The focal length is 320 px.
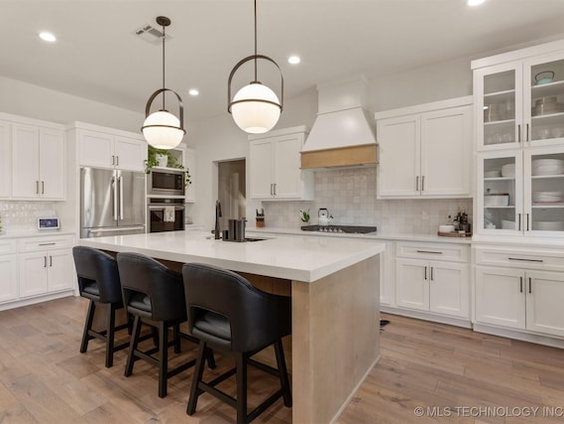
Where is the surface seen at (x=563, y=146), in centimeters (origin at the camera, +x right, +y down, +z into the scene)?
(244, -57, 280)

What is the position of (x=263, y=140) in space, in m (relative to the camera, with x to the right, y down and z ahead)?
(-0.29, -1.09, 4.90)

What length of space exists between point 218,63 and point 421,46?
2233mm

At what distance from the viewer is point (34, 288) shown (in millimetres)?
3935

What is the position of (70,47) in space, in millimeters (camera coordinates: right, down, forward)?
(-2190, -1706, 3292)

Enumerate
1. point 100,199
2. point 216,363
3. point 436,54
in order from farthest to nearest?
point 100,199
point 436,54
point 216,363

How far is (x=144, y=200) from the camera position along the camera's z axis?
4972mm

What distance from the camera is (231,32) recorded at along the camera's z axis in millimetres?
3059

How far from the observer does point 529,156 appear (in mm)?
2932

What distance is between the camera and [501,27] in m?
3.01

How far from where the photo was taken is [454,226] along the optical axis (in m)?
3.58

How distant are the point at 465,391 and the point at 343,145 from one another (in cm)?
280

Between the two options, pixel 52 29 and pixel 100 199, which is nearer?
pixel 52 29

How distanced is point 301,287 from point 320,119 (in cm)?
319

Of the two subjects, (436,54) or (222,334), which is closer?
(222,334)

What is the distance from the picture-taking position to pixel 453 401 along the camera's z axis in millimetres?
2003

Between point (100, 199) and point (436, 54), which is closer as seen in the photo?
point (436, 54)

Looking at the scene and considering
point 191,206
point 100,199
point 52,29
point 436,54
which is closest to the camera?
point 52,29

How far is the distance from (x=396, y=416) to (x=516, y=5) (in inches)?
129

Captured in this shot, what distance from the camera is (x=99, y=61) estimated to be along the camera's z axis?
3.62 meters

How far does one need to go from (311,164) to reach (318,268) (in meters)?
2.92

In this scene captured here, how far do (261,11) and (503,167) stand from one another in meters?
2.66

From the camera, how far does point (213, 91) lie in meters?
4.68
